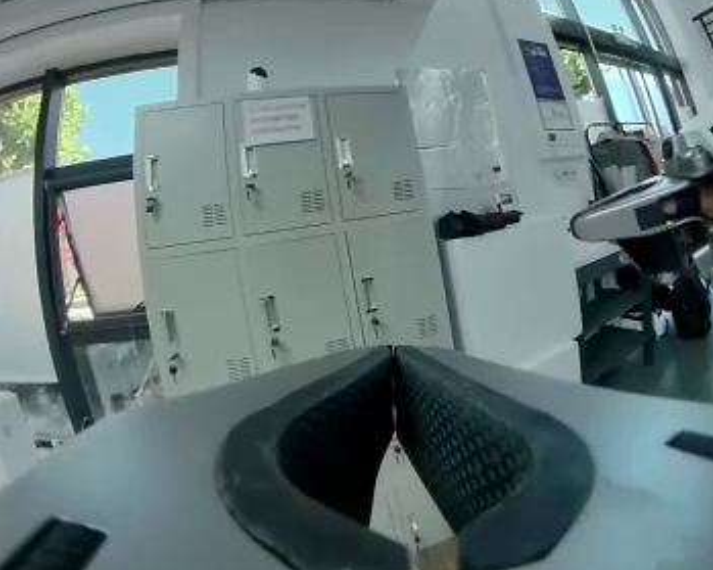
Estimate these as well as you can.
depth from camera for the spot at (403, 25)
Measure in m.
1.35
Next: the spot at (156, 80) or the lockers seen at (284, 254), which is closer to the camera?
lockers seen at (284, 254)
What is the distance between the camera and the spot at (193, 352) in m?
0.92
